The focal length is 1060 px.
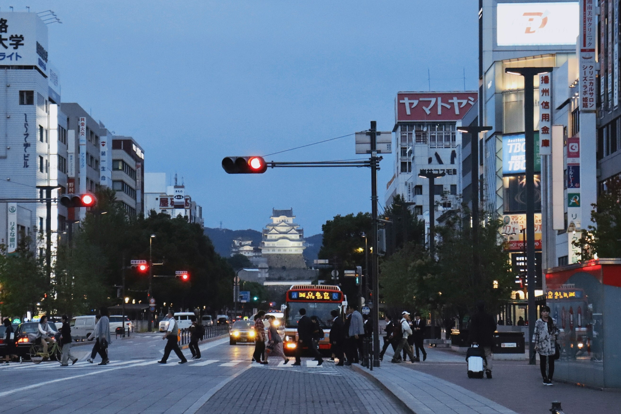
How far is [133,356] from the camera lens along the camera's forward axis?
135 feet

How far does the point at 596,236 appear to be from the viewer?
4111 centimetres

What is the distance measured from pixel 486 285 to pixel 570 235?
1814 cm

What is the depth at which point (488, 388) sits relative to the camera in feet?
67.9

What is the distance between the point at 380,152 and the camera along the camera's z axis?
3315cm

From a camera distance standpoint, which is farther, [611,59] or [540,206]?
[540,206]

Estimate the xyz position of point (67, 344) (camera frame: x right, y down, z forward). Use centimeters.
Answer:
(-751, 425, 3247)

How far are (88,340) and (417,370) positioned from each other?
3990 centimetres

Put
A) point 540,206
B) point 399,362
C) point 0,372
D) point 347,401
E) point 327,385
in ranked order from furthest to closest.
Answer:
point 540,206
point 399,362
point 0,372
point 327,385
point 347,401

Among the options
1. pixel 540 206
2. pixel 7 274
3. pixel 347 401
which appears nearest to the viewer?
pixel 347 401

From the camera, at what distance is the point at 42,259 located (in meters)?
65.3

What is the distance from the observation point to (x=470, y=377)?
2440 cm

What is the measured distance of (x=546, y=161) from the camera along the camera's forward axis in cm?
6796

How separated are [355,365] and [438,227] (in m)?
23.7

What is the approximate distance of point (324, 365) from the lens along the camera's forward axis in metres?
33.5

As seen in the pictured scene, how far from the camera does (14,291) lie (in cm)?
6194

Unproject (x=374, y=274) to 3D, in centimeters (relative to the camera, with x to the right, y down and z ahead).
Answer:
(204, 214, 3352)

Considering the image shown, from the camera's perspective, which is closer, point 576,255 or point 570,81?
point 576,255

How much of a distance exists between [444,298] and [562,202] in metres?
17.5

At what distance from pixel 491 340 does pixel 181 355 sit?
439 inches

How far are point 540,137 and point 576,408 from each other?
51.7m

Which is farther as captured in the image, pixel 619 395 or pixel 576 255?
pixel 576 255

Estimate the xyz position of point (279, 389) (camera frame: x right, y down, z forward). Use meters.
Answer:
(-0.61, 3.66, 21.06)
